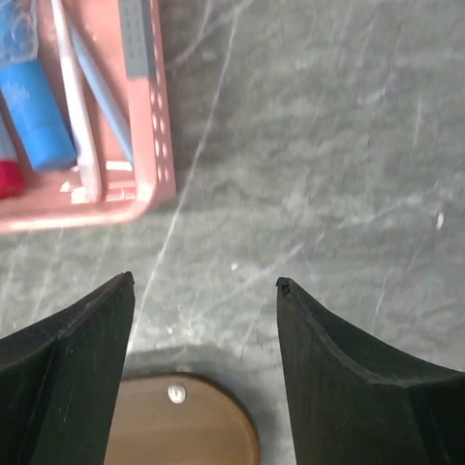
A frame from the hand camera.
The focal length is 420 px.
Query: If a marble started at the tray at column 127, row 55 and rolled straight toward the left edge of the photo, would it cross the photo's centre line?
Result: no
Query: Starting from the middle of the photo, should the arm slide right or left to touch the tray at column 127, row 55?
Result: left
